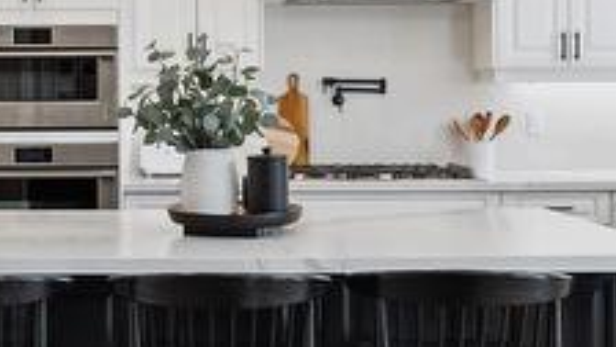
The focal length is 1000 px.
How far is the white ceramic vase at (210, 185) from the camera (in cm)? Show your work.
Edge pixels: (210, 148), (210, 214)
True size ≈ 16.6 cm
Apparent size = 214 - 148 = 66 px
Distance = focal length · true size / apparent size = 1000 · 16.6 / 66 = 251.5 cm
